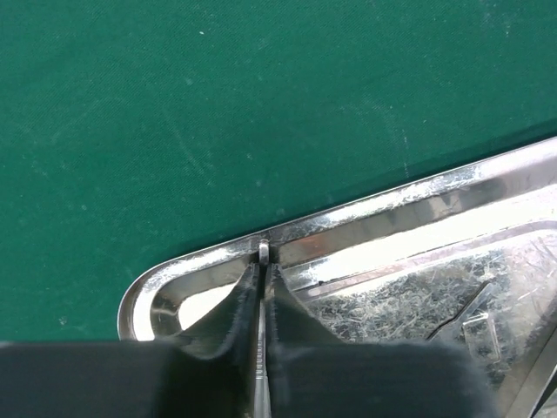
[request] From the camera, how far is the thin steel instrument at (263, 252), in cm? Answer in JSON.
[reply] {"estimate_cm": 14.5}
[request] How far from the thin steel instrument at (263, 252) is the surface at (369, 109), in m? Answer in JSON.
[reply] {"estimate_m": 0.073}
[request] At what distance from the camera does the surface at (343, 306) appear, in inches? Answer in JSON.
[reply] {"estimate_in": 6.1}
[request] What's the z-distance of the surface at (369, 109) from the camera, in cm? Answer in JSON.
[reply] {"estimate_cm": 13.6}
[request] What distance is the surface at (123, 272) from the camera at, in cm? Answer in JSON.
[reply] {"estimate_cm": 15.6}
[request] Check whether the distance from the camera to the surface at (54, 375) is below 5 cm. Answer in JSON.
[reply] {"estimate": true}
